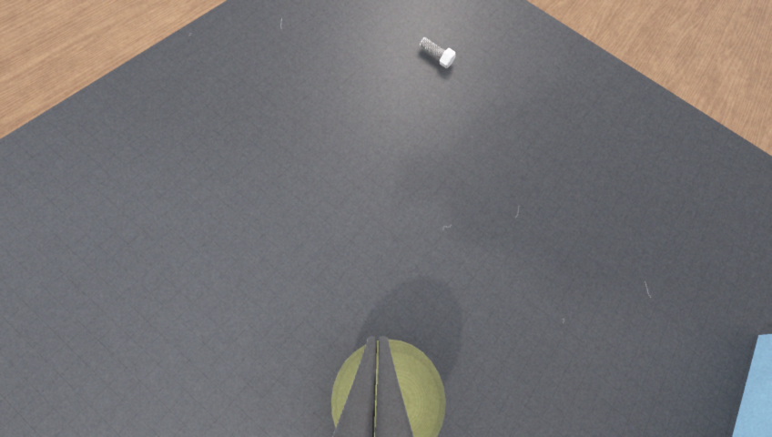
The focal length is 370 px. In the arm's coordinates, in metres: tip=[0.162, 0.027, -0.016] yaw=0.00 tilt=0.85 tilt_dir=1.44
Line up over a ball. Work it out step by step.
Ball: at (411, 382)
Where the gripper would land if lowered straight down: (361, 351)
Gap right in the picture ≈ 0.022 m
Gap up in the picture ≈ -0.014 m
Picture right, in the arm's axes = (cos(yaw), sin(yaw)) = (cos(0.00), sin(0.00)) = (1.000, 0.000)
Picture up, in the arm's axes = (-sin(yaw), cos(yaw)) = (0.000, 1.000)
Move = gap right × picture right + gap up × picture up = 0.022 × (1.000, 0.000) + (-0.014) × (0.000, 1.000) = (0.022, -0.014) m
Target = tip + move = (0.162, 0.027) + (0.022, -0.014) = (0.184, 0.013) m
Length of the move = √(0.022² + (-0.014)²) = 0.026 m
Already lined up (within 0.02 m)? 0.026 ≥ 0.02, so no
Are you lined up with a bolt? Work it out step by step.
Bolt: at (439, 52)
Where the gripper would land if lowered straight down: (361, 351)
Gap right in the picture ≈ 0.061 m
Gap up in the picture ≈ 0.236 m
Picture right, in the arm's axes = (cos(yaw), sin(yaw)) = (cos(0.00), sin(0.00)) = (1.000, 0.000)
Picture up, in the arm's axes = (-sin(yaw), cos(yaw)) = (0.000, 1.000)
Move = gap right × picture right + gap up × picture up = 0.061 × (1.000, 0.000) + 0.236 × (0.000, 1.000) = (0.061, 0.236) m
Target = tip + move = (0.162, 0.027) + (0.061, 0.236) = (0.223, 0.263) m
Length of the move = √(0.061² + 0.236²) = 0.244 m
Lined up (within 0.02 m)? 0.244 ≥ 0.02, so no
